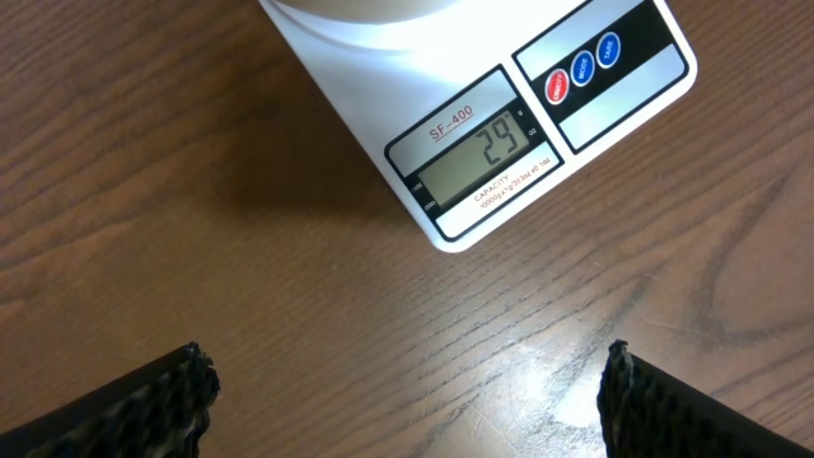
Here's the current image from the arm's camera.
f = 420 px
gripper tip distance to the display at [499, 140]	13 cm
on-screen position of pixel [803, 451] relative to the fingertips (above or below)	Below
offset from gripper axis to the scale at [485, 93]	Right by 4 cm; up by 4 cm
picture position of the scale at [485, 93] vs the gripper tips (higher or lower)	Higher
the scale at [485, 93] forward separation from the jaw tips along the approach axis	13 cm
